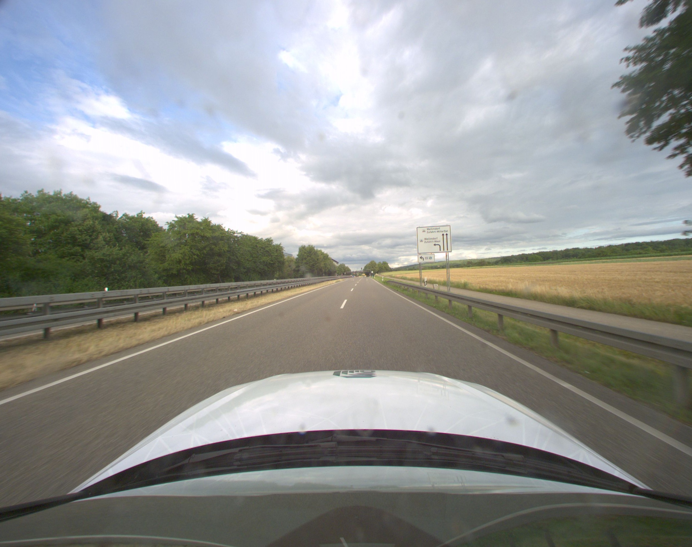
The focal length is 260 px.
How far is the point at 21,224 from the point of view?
1560 cm

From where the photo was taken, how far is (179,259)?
29.6 m

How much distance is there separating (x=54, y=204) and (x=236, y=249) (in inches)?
779

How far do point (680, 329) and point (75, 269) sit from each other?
118 ft

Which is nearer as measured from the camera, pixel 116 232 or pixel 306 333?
pixel 306 333

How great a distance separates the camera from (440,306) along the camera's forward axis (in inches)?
456

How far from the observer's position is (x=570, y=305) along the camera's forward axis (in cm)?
1545

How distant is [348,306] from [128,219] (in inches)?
1860

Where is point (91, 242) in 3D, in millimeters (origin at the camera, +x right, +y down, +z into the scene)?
(-30538, -3422, 30501)

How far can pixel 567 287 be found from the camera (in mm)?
19112

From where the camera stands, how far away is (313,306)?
12.1m

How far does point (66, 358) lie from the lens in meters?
4.58

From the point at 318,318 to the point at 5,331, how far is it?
718 cm

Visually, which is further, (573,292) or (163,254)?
(163,254)

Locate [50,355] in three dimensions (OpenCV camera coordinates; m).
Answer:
(-5.97, 1.64, 5.14)

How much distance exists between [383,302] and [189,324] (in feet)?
28.7

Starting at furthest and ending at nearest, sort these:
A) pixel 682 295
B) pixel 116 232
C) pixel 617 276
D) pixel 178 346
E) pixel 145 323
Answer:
pixel 116 232 → pixel 617 276 → pixel 682 295 → pixel 145 323 → pixel 178 346

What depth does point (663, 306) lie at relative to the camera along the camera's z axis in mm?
11202

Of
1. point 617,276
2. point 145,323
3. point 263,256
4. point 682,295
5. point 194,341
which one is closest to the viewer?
point 194,341

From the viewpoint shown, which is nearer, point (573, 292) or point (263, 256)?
point (573, 292)

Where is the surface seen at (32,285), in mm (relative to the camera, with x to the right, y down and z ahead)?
(-20995, 903, 17059)

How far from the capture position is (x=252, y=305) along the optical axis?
12.3m

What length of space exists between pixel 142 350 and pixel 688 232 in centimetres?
1124
